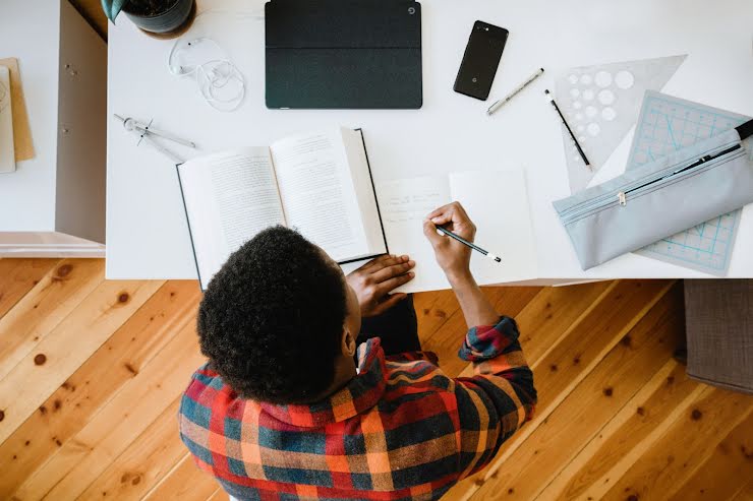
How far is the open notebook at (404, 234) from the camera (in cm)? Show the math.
Edge pixels: (385, 237), (532, 221)
True span across the line of sight ~ 26.7 cm
Span in pixels = sqrt((532 - 385)**2 + (237 - 221)**2) = 148 px
Focal length ~ 530 px
Distance = focal length * true span / span in pixels = 530 * 26.7 / 148 = 95.6 cm
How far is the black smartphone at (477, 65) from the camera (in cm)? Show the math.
Edge pixels: (492, 24), (468, 97)
True span across the line of sight ~ 14.3 cm
Span in pixels = sqrt((492 - 468)**2 + (97 - 24)**2) = 77 px
Distance = focal length * true span / span in pixels = 530 * 14.3 / 77 = 98.4 cm
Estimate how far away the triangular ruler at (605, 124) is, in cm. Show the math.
Edge pixels: (680, 54), (572, 192)
True span across the line of sight ~ 32.1 cm
Span in pixels = sqrt((680 - 572)**2 + (192 - 54)**2) = 175 px
Distance = focal length * true span / span in pixels = 530 * 32.1 / 175 = 97.2 cm
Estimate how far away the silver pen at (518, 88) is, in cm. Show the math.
Edge pixels: (486, 114), (543, 68)
True span across the line of sight ~ 13.7 cm
Span in pixels = sqrt((543 - 486)**2 + (114 - 68)**2) = 73 px
Distance = focal length * true span / span in pixels = 530 * 13.7 / 73 = 99.5 cm
